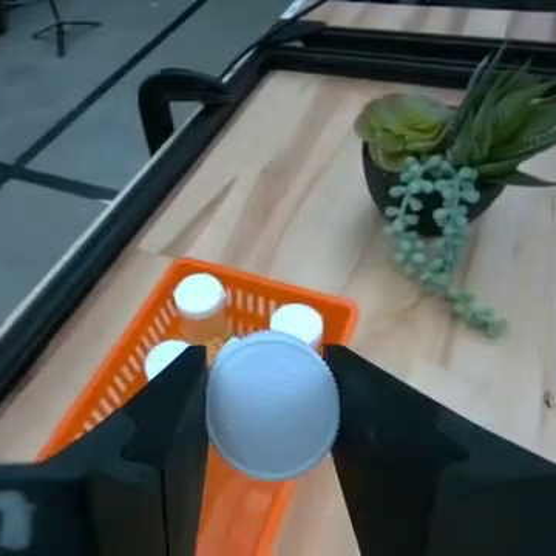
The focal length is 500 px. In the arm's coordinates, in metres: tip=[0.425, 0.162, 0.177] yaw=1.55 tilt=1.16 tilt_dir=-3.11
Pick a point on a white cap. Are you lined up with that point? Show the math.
White cap: at (267, 405)
Where the gripper would land if lowered straight down: below the picture
Error right in the picture ≈ -0.001 m
Error up in the picture ≈ -0.016 m (measured parallel to the ground, though from here the point appears above the landing spot)
Picture right, in the arm's axes = (cos(yaw), sin(yaw)) = (cos(1.55), sin(1.55)) = (0.021, 1.000)
Picture up, in the arm's axes = (-sin(yaw), cos(yaw)) = (-1.000, 0.021)
Move = error right × picture right + error up × picture up = -0.001 × (0.021, 1.000) + (-0.016) × (-1.000, 0.021) = (0.016, -0.001) m
Goal = tip + move = (0.425, 0.162) + (0.016, -0.001) = (0.441, 0.161) m
Distance to move = √(0.016² + (-0.001)²) = 0.016 m
Lined up (within 0.02 m)? 0.016 < 0.02, so yes
